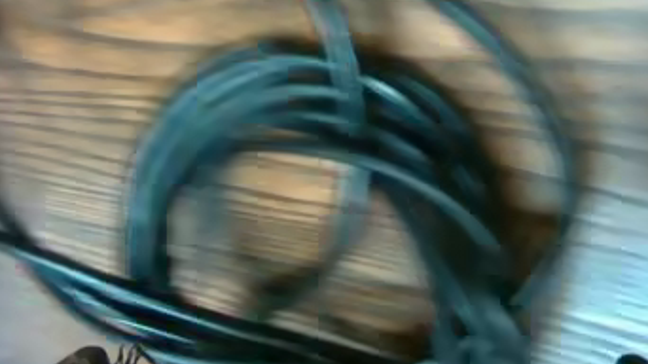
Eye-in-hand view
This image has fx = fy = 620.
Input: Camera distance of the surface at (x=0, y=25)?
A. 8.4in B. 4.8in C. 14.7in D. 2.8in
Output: A
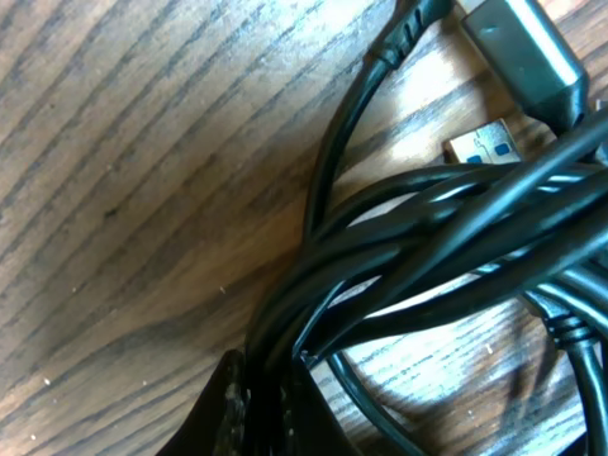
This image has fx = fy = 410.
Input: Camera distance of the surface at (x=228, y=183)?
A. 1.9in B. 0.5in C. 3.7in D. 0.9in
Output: C
